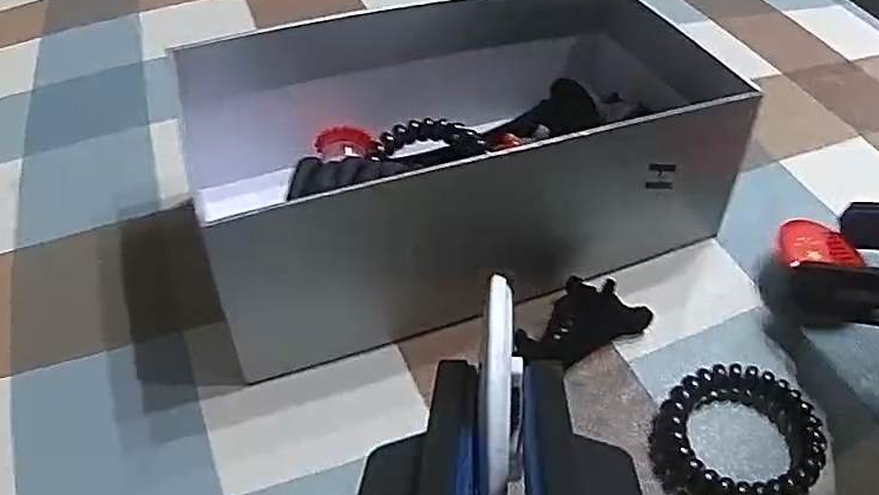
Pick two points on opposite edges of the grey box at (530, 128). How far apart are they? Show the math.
True size ≈ 20.1 cm
Edge pixels: (199, 220), (734, 72)
Size in pixels = √((734 − 199)² + (220 − 72)²) = 555 px
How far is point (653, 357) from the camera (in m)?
0.225
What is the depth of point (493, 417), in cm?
10.0
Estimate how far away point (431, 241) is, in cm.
20.0
